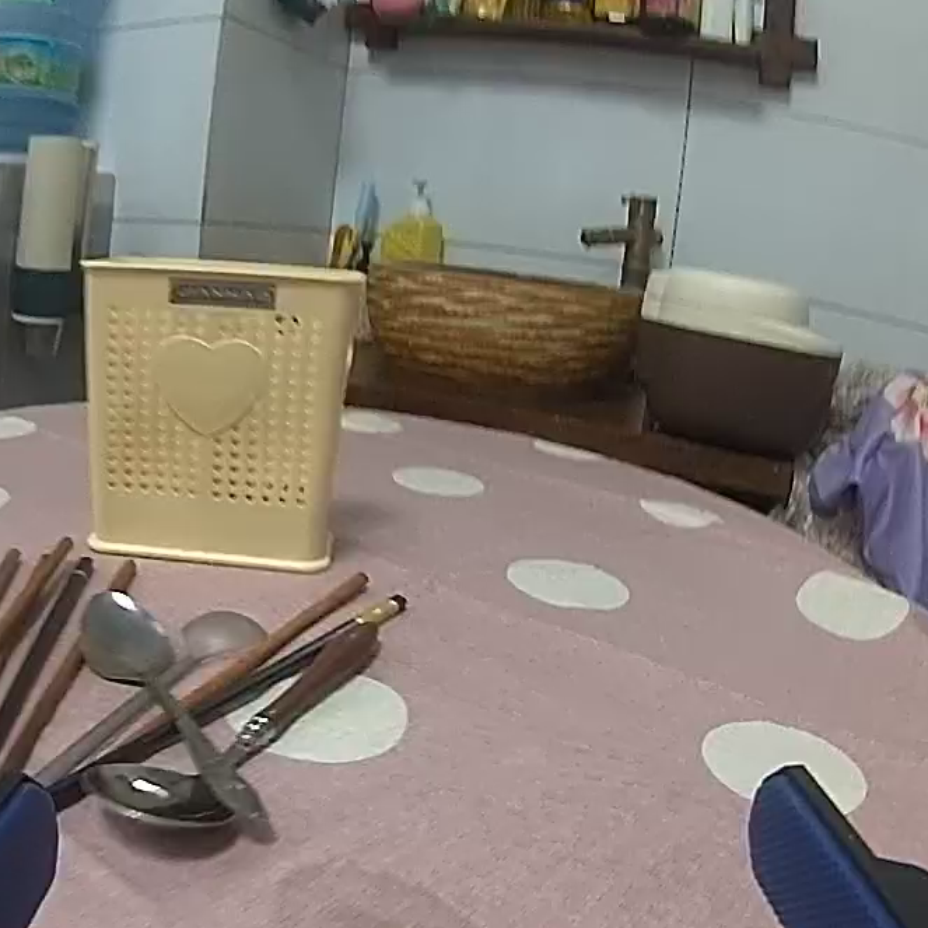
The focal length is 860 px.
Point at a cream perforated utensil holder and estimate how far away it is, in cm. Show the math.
Position in the image: (212, 367)
Edge pixels: (89, 405), (339, 421)
Apparent size = sqrt((339 - 89)**2 + (421 - 405)**2) = 251 px
Real size ~ 13.2 cm
Depth = focal length * real size / apparent size = 860 * 13.2 / 251 = 45.2 cm
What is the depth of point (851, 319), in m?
1.211
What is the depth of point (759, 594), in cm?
49.0
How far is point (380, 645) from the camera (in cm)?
38.1
